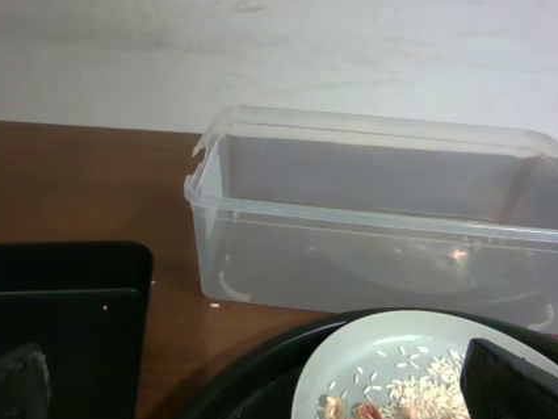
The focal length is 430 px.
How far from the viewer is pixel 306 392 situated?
0.830ft

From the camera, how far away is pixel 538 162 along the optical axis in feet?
1.39

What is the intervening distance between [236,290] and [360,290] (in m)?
0.09

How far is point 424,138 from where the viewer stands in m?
0.45

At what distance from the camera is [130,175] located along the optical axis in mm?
495

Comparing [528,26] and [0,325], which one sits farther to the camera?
[528,26]

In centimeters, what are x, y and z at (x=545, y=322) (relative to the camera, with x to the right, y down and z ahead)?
(20.1, 8.6, 32.9)

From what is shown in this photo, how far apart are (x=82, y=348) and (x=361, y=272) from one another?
200mm

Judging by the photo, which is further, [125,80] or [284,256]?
[125,80]

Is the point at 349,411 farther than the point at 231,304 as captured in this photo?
No

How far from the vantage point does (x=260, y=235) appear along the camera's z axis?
0.940 ft

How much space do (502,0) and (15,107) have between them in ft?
2.18

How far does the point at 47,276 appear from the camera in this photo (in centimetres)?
31.6

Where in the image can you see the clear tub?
[415, 220]

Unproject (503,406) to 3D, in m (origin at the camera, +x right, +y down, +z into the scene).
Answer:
(0.043, 0.038, 0.082)

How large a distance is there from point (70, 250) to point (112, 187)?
0.558ft

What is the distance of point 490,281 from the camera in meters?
0.31

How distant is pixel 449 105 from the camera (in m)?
0.60
